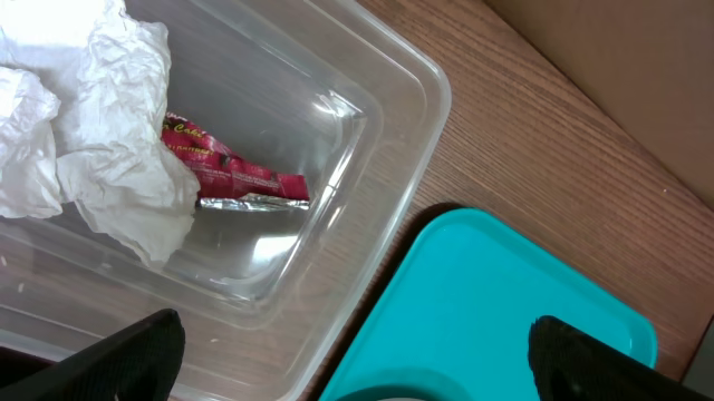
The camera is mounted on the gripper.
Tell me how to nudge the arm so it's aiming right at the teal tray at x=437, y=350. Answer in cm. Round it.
Right: 7 centimetres, then down: 18 centimetres
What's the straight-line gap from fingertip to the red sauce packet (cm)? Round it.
15 centimetres
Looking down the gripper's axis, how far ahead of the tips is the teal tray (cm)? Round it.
15 centimetres
